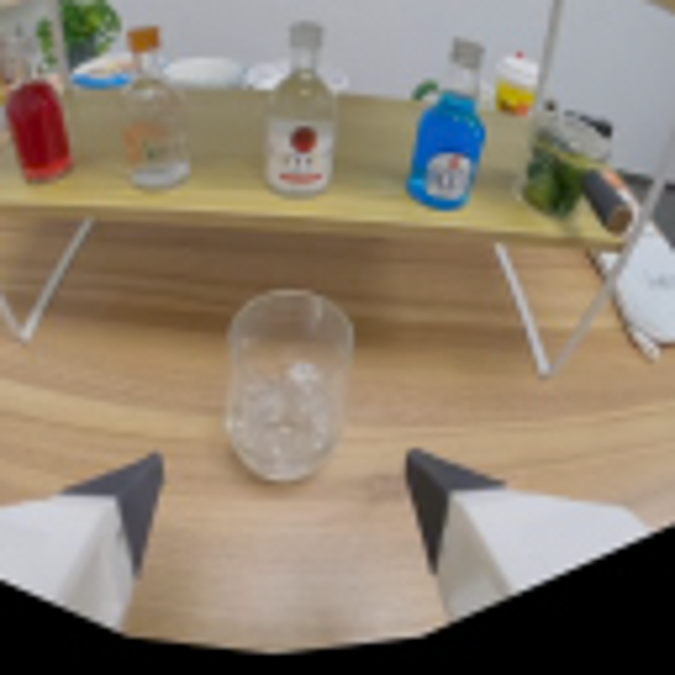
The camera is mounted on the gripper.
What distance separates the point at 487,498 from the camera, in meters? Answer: 0.11 meters or so.
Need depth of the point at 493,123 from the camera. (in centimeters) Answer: Around 37 centimeters.
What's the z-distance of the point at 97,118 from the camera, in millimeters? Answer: I'd estimate 318 millimeters.
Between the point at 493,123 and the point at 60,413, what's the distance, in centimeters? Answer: Best guess: 45 centimeters.
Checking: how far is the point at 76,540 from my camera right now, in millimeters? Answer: Estimated at 78 millimeters.
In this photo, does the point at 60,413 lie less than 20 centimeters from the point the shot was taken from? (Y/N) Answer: N
